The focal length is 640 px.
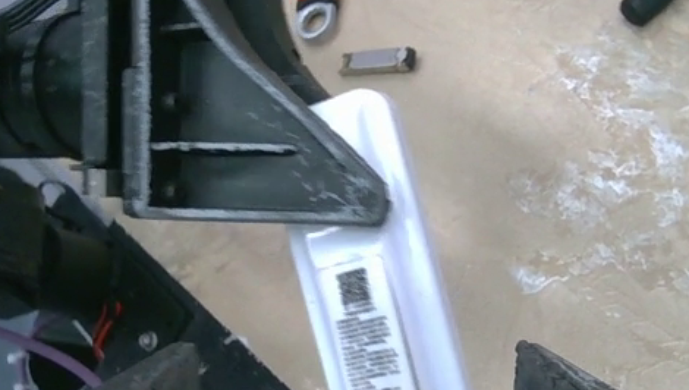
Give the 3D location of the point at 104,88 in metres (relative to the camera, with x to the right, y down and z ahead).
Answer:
(-0.079, -0.035, 0.215)

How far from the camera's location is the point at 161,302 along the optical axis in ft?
1.54

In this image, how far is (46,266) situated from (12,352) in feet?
0.50

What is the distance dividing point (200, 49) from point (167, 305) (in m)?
0.29

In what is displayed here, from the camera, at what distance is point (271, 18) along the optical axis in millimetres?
252

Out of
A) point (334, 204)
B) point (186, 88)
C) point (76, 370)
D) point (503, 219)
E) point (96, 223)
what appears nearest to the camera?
point (334, 204)

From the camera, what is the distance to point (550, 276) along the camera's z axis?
13.63 inches

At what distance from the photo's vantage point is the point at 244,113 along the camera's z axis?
0.21 meters

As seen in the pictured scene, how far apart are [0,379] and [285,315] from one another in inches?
11.51

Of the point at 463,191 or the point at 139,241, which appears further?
the point at 139,241

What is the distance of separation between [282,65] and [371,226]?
0.08 metres

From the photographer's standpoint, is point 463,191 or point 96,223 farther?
point 96,223

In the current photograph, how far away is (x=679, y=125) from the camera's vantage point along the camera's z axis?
1.116 ft

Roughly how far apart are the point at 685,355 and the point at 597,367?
42mm

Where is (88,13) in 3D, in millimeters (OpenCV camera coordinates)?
(-85, -60, 218)

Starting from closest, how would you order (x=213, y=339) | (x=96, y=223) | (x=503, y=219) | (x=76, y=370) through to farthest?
1. (x=503, y=219)
2. (x=213, y=339)
3. (x=76, y=370)
4. (x=96, y=223)

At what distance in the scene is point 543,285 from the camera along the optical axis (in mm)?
346

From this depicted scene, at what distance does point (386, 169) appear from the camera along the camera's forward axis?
0.20m

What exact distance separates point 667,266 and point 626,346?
1.83 inches

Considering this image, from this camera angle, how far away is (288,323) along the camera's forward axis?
41.8 centimetres

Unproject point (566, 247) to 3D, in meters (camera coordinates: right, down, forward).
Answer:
(0.123, 0.029, 0.347)

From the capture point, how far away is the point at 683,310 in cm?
30.9

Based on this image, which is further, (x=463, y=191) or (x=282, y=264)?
(x=282, y=264)
